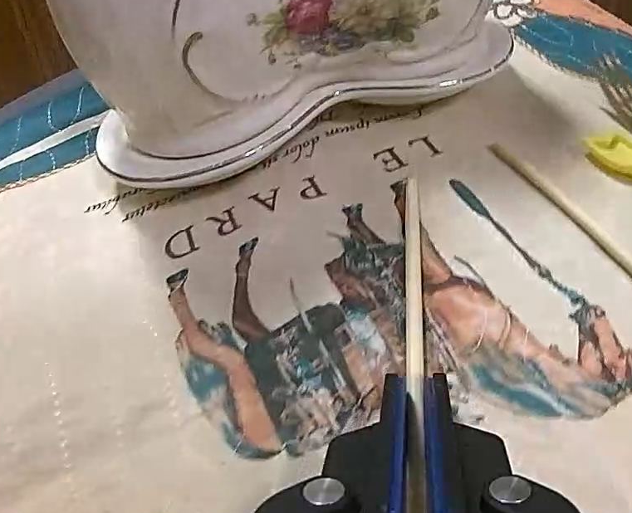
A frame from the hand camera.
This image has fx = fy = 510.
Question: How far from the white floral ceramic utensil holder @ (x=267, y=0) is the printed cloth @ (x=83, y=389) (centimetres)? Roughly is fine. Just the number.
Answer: 13

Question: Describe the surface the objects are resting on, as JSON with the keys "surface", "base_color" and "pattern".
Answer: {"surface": "cloth", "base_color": "cream", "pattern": "printed animal picture and lettering"}

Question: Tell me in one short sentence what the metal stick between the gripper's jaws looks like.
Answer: The stick between the jaws is pale and looks wooden, not metal.

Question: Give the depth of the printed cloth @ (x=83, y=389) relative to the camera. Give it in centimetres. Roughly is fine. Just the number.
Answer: 15

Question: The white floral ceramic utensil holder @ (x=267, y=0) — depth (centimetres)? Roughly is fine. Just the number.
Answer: 14

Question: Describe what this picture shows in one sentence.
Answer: A gripper holds a thin wooden stick over a printed cloth, with a white floral ceramic piece, another wooden stick, a yellow object and part of a fork nearby.

